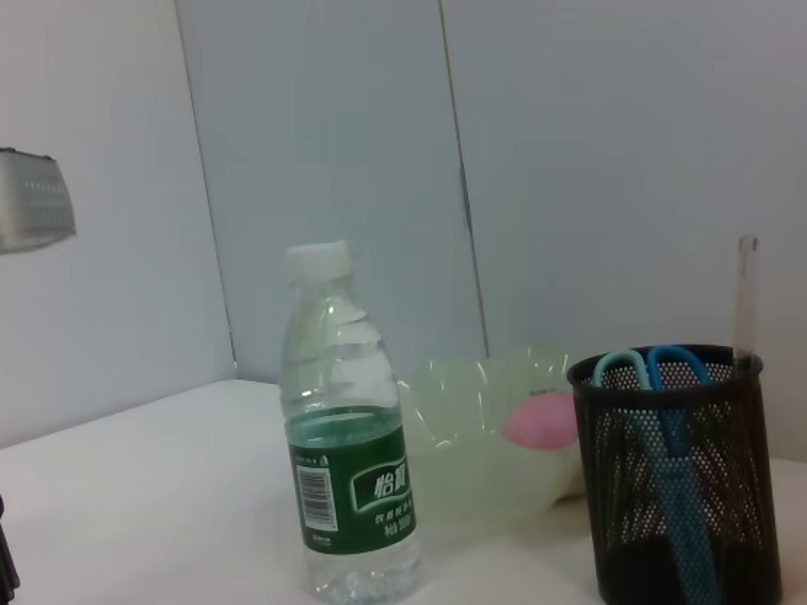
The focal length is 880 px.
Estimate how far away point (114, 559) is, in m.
0.541
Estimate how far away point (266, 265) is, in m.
0.932
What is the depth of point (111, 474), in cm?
71.6
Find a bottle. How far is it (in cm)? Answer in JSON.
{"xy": [339, 400], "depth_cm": 42.3}
